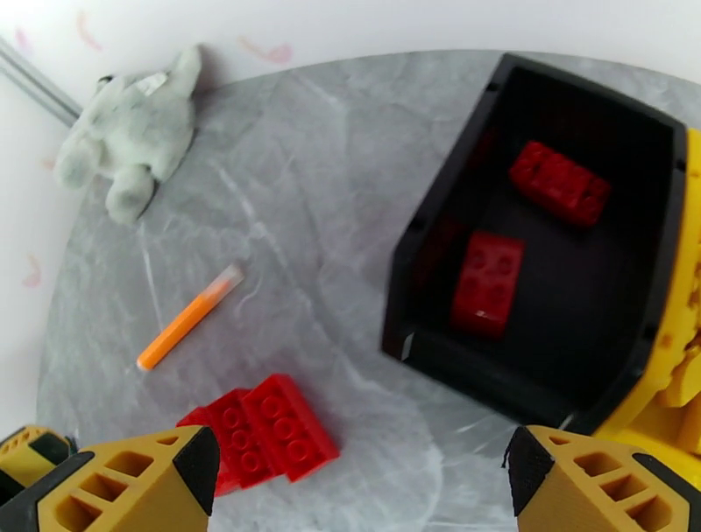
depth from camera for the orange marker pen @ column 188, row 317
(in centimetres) The depth is 27.0 cm.
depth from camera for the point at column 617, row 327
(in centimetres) The depth is 14.6 cm.
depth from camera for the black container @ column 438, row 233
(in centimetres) The depth is 16.6 cm.
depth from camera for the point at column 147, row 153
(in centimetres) The depth is 32.6 cm.
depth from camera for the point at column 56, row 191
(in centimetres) The depth is 45.2 cm.
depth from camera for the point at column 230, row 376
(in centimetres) The depth is 25.4 cm.
